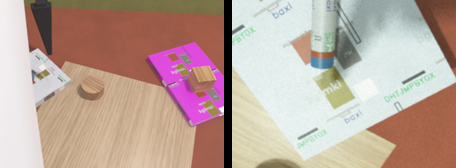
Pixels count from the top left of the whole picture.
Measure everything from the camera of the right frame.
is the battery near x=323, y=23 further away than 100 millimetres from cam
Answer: yes
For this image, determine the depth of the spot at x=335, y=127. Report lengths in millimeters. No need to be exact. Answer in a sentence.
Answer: That's 242 millimetres.
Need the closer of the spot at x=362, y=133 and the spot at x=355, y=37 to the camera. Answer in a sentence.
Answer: That would be the spot at x=355, y=37.
